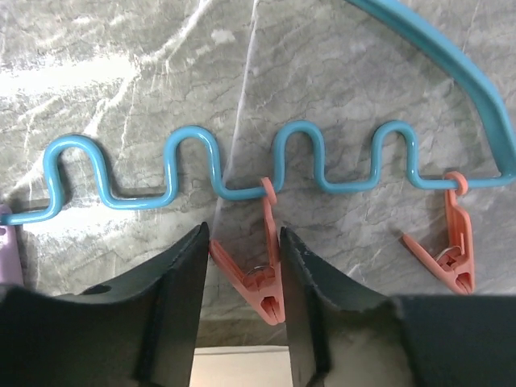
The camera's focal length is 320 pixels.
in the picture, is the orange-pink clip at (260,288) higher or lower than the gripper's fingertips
lower
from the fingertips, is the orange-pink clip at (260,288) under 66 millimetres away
yes
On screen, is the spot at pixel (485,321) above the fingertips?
no
